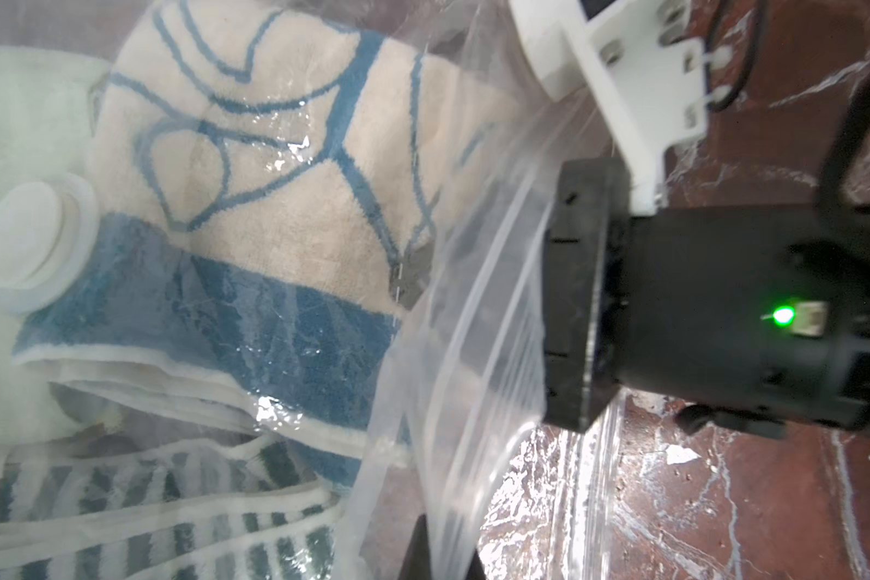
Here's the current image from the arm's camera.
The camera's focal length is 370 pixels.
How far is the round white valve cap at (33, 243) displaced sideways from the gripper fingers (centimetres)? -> left: 15.7
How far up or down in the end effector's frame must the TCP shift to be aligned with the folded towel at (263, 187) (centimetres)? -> up: 6.6
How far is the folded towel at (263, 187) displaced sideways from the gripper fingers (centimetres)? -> left: 7.7
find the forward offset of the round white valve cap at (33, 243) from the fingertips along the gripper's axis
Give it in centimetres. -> 7.6
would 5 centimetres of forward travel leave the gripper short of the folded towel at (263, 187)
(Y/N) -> Y
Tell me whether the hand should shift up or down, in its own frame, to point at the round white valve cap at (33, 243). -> up
